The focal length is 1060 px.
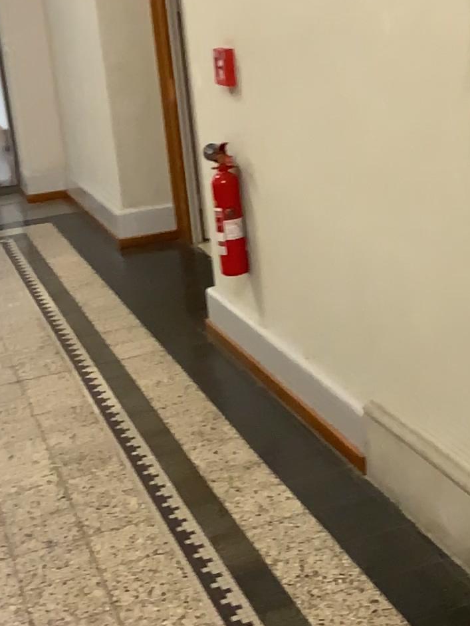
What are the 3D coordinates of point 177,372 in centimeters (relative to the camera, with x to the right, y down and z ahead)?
(-23, 23, 426)

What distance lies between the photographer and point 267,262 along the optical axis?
151 inches

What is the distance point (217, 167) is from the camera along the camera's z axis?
3992mm

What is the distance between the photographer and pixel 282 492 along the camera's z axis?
3.20 m

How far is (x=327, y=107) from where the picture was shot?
10.1ft

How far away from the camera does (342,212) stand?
3128 mm

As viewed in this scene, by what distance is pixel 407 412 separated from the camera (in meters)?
2.92

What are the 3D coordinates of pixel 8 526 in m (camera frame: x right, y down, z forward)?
(-0.66, 0.62, 3.18)

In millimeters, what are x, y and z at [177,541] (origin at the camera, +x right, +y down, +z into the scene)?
(-157, 630, 2986)

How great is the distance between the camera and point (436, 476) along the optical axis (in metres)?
2.80

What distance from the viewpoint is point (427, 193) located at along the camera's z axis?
8.45 feet

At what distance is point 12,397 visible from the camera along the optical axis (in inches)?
165
